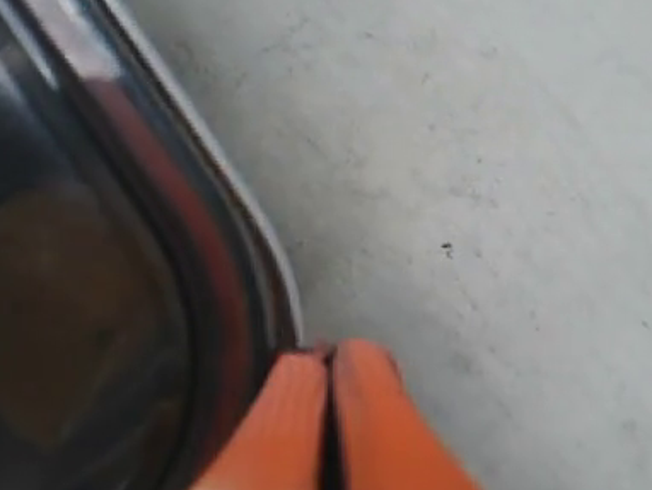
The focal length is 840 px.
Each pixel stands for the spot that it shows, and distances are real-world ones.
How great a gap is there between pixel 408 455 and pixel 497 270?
0.386ft

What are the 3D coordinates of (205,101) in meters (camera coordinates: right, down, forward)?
(-0.030, -0.035, 0.206)

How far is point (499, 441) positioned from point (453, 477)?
0.12m

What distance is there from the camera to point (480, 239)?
20.0 cm

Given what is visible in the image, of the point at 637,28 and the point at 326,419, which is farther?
the point at 637,28

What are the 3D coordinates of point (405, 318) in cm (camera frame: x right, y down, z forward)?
(1.9, 1.7, 20.3)

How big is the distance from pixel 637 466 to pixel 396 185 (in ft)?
0.28

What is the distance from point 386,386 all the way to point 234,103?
0.12m

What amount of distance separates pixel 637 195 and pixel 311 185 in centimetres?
7.7

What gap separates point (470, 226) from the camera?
20.0 centimetres

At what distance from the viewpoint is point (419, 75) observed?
20.0 cm

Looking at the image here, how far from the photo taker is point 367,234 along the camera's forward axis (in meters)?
0.20

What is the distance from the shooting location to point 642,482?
0.20 meters

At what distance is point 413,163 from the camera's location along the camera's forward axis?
0.20 metres

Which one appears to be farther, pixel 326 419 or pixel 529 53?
pixel 529 53

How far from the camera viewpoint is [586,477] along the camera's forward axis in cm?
20.0

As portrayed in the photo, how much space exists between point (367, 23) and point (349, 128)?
0.03 m

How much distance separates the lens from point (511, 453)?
0.662 ft

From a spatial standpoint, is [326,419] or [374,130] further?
[374,130]

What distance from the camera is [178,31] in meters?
0.21

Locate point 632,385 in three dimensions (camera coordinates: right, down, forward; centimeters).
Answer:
(7.1, 3.2, 19.8)
